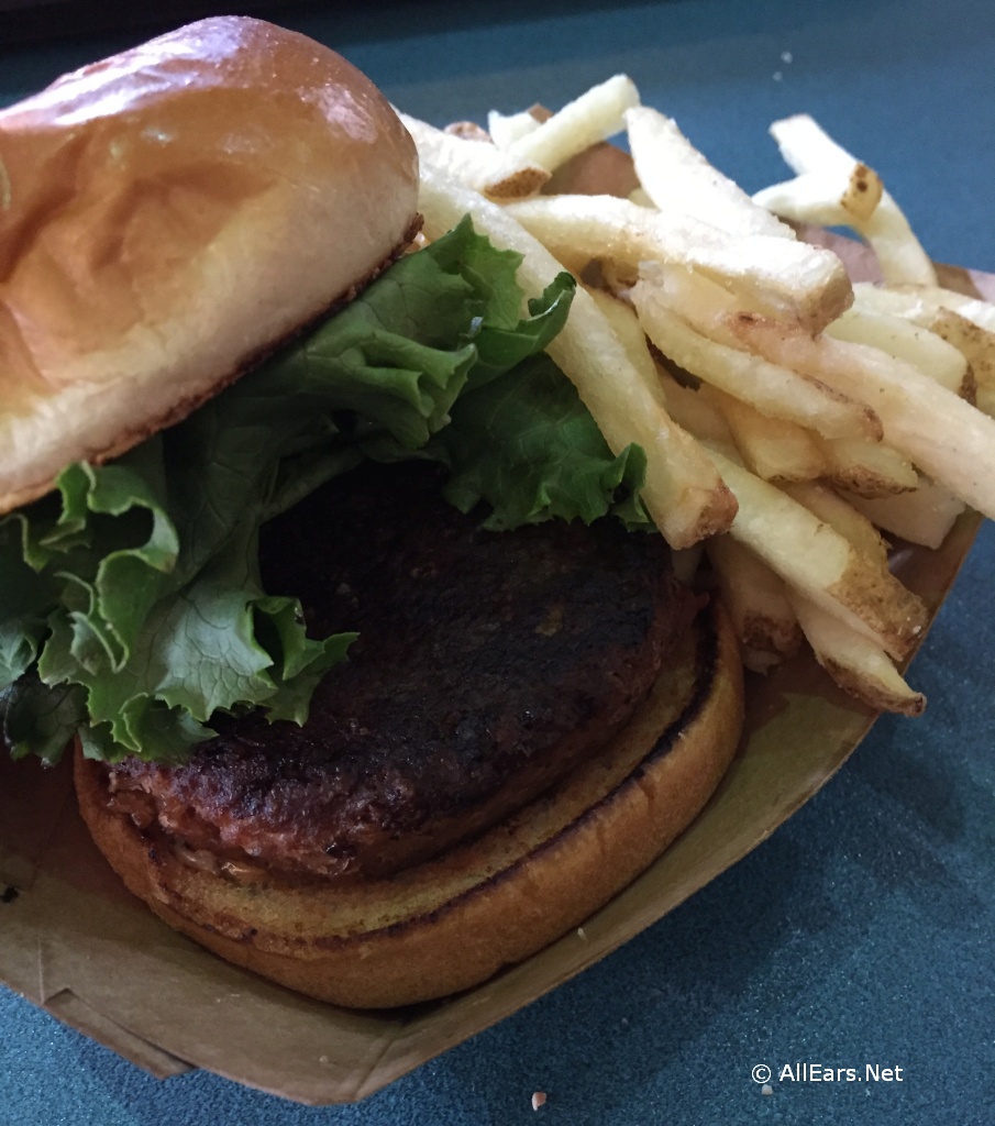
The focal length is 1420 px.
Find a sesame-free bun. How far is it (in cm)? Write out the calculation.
Location: (467, 880)
Edges: (201, 942), (728, 762)
Size in the image = sqrt((728 - 201)^2 + (942 - 762)^2) = 557 px
Actual size ≈ 9.6 cm
Depth = focal length * actual size / size in the image = 1420 * 9.6 / 557 = 24.5 cm
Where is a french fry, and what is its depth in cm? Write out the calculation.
Location: (601, 372)
Edges: (429, 158), (719, 527)
Size in the image = sqrt((719 - 429)^2 + (527 - 158)^2) = 469 px
Actual size ≈ 7.9 cm
Depth = focal length * actual size / size in the image = 1420 * 7.9 / 469 = 23.9 cm
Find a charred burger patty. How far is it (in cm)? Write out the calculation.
Location: (420, 683)
Edges: (168, 836), (659, 538)
Size in the image = sqrt((659 - 168)^2 + (836 - 538)^2) = 574 px
Actual size ≈ 9.6 cm
Depth = focal length * actual size / size in the image = 1420 * 9.6 / 574 = 23.7 cm
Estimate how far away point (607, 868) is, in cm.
24.4
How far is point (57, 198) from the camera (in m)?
0.20
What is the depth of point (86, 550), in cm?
21.4
